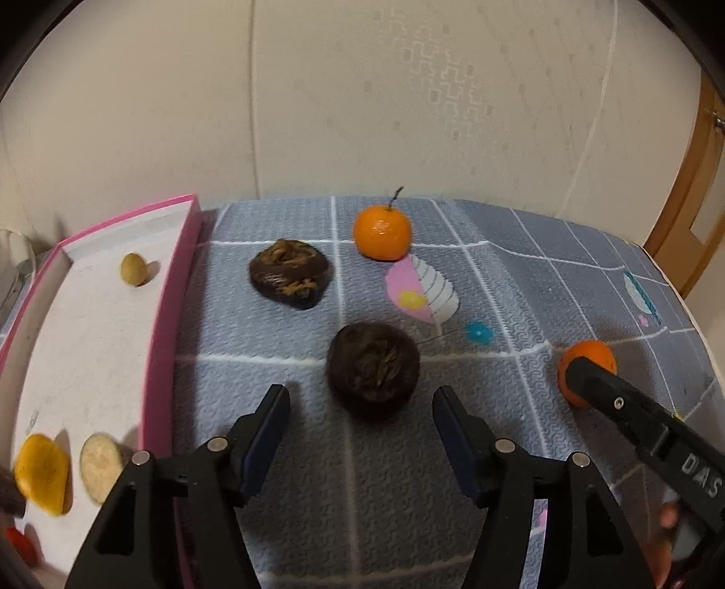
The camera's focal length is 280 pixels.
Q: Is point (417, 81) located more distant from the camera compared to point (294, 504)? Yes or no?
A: Yes.
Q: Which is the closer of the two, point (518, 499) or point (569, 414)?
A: Point (518, 499).
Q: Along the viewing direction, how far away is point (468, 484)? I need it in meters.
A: 0.064 metres.
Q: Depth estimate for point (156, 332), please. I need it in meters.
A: 0.107 metres.
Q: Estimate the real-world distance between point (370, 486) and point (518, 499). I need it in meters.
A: 0.067 metres.
